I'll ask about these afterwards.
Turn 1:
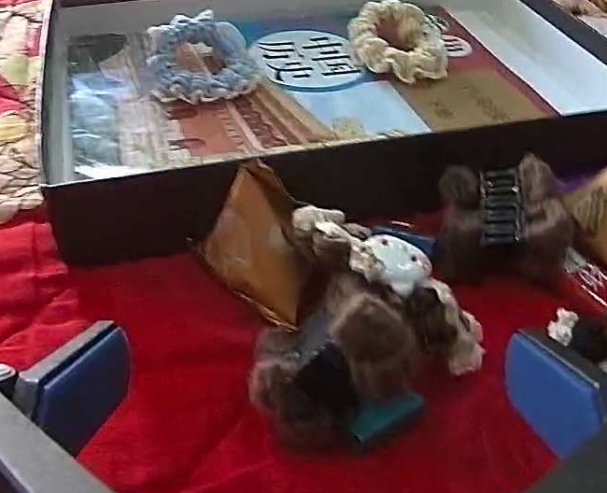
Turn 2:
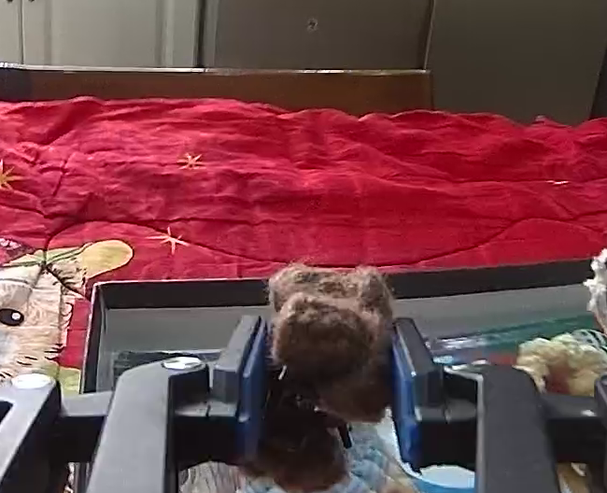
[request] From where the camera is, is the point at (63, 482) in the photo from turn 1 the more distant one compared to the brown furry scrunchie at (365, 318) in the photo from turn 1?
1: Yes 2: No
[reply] 2
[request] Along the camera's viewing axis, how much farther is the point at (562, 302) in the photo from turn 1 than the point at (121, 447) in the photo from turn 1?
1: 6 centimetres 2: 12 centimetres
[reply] 1
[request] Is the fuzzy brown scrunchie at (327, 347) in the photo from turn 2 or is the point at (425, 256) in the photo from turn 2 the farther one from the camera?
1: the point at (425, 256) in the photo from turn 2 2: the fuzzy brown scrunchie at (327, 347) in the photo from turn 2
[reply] 1
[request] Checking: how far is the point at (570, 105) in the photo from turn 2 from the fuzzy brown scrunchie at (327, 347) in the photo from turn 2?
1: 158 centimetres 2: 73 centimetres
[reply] 1
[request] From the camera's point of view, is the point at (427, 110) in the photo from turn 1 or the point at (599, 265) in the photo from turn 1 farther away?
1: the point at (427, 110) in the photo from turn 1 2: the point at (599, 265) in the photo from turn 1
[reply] 1
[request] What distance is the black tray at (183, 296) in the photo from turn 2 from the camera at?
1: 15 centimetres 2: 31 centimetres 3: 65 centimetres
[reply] 2
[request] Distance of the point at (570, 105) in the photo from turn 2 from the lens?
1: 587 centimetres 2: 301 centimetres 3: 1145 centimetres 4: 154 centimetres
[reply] 4
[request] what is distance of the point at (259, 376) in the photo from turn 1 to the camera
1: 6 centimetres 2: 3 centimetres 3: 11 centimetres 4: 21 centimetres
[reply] 4
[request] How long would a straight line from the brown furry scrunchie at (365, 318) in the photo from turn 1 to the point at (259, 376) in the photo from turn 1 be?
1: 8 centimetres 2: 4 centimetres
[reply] 2
